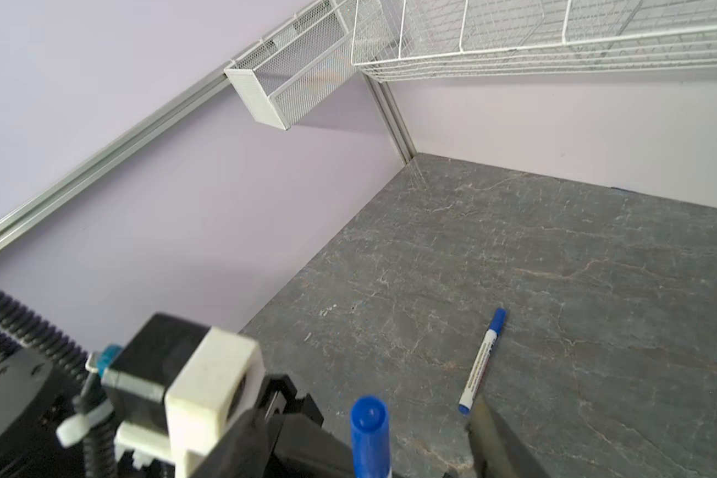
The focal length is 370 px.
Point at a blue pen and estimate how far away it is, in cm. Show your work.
Pixel: (499, 316)
Edge pixels: (462, 412), (502, 309)
Size in the image = √((502 − 462)² + (412 − 309)²) = 110 px
True size ≈ 13.8 cm
Depth = focal length × true size ÷ size in the image = 370 × 13.8 ÷ 110 = 46.4 cm
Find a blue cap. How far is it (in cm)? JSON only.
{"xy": [370, 433], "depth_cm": 12.2}
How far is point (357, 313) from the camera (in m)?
0.642
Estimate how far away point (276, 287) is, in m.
0.817
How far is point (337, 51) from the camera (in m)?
0.624
